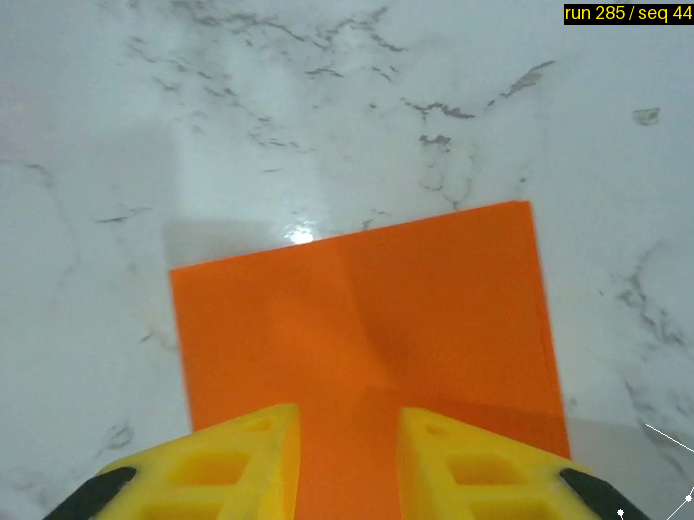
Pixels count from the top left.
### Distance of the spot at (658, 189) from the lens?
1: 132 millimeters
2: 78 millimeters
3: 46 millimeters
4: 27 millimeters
2

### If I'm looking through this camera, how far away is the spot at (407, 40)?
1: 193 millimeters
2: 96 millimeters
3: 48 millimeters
2

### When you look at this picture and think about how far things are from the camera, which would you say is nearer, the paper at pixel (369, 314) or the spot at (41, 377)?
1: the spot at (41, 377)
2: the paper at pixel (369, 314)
2

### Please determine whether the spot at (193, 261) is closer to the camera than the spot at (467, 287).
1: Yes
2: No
2

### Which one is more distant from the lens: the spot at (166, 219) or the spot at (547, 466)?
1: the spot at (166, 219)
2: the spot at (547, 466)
1

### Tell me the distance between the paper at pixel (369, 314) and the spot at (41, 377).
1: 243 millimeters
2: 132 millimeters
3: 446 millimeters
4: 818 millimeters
2

